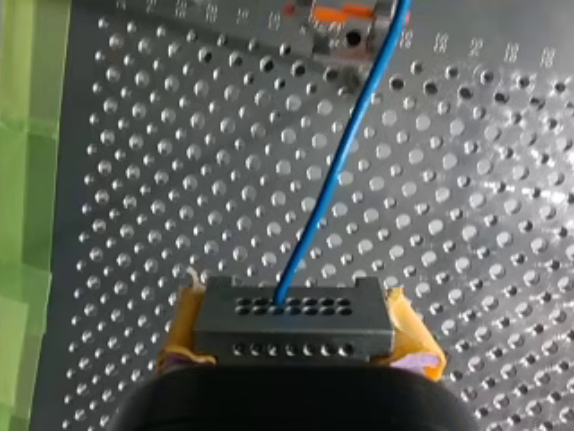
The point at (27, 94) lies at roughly 36.6 cm from the camera.
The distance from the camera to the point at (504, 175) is 32.2 cm.
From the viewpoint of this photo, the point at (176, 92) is 34.9 cm away.
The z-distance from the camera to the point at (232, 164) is 34.9 cm.
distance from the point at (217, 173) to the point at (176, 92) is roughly 5.8 cm
